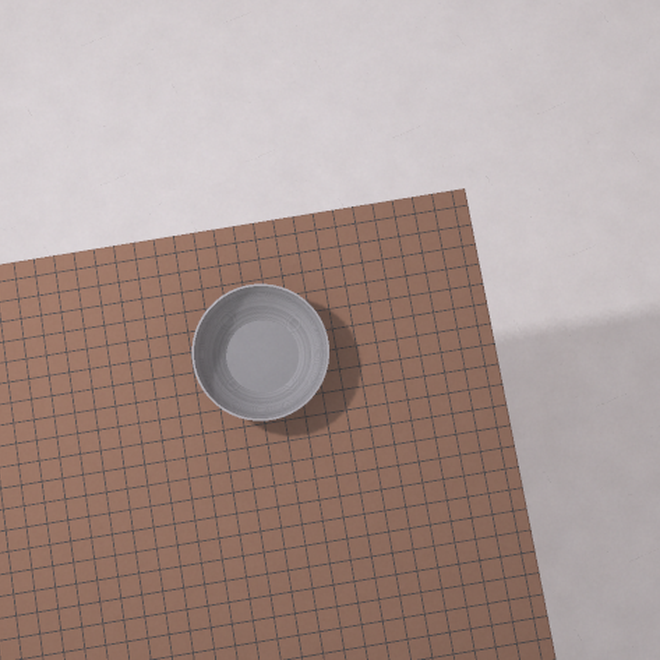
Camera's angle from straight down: 7°
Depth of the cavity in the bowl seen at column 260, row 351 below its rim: 49 mm
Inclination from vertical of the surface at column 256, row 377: 90°
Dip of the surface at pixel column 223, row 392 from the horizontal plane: 56°
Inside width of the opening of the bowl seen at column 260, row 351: 144 mm
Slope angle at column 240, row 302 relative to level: 58°
